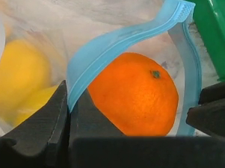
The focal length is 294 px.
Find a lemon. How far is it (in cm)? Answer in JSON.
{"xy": [19, 77], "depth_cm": 27.0}
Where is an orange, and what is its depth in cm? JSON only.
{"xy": [133, 93], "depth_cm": 19.9}
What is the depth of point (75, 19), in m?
0.353
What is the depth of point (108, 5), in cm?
36.0
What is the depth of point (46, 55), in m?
0.300
